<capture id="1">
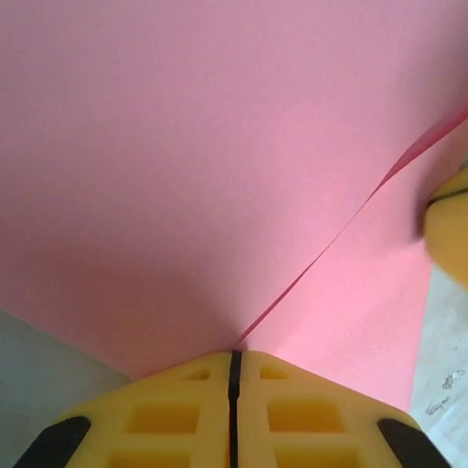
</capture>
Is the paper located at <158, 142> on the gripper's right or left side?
left
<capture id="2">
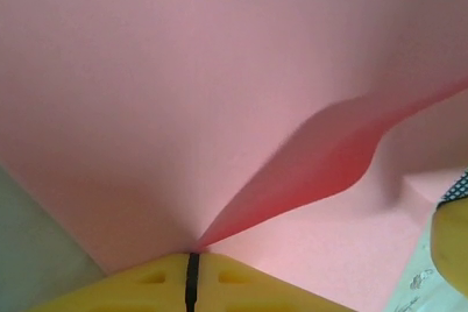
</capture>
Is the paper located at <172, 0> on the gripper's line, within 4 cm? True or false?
false
